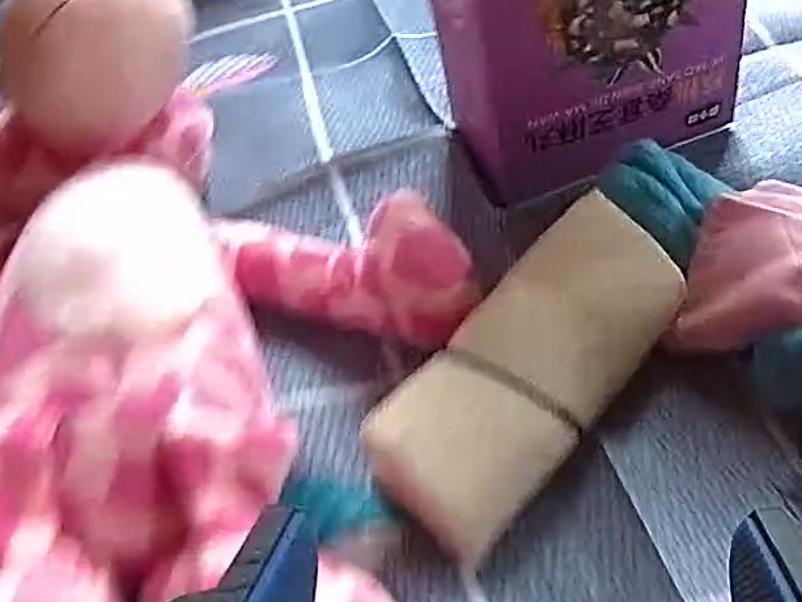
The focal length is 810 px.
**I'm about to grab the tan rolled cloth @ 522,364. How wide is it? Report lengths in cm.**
4.6 centimetres

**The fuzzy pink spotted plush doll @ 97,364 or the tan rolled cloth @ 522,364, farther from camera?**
the tan rolled cloth

